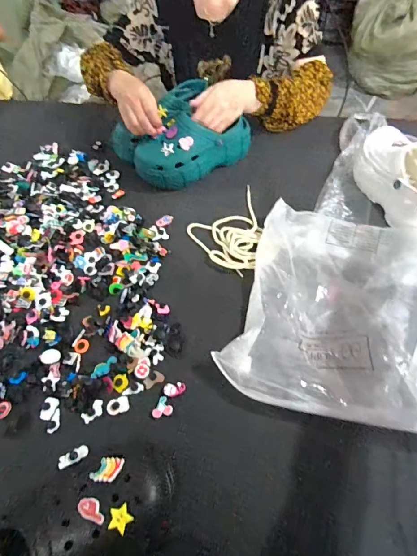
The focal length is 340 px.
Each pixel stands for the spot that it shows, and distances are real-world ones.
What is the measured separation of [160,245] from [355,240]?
0.35m

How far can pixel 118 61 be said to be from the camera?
710mm

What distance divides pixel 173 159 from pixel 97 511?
59.0 centimetres

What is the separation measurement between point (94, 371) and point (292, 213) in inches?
17.39

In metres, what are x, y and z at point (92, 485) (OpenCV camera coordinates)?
(-0.129, 0.231, 0.379)

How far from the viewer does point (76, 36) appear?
1.38 m

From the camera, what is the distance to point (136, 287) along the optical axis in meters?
0.60

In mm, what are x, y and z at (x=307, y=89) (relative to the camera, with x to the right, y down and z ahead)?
(225, -427, 770)

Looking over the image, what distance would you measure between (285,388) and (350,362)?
0.10 metres

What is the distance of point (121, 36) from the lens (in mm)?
801

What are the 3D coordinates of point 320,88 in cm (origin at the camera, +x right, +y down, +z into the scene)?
(25.8, -43.6, 78.4)

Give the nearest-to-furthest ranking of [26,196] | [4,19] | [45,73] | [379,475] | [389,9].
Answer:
[379,475] < [26,196] < [45,73] < [4,19] < [389,9]

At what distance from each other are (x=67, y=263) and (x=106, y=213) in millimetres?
137

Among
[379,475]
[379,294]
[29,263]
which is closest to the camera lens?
[379,475]

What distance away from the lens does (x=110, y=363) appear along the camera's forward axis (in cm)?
53.2

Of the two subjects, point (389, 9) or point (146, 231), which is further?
point (389, 9)

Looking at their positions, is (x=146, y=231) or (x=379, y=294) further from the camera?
(x=146, y=231)

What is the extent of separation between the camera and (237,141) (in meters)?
0.72

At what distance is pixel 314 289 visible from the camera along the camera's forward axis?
55.9cm

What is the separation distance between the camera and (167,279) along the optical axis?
60.5 cm

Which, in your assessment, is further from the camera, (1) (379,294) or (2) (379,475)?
(1) (379,294)

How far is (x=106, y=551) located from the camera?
0.34 meters

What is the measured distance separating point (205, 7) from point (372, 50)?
165.7 centimetres
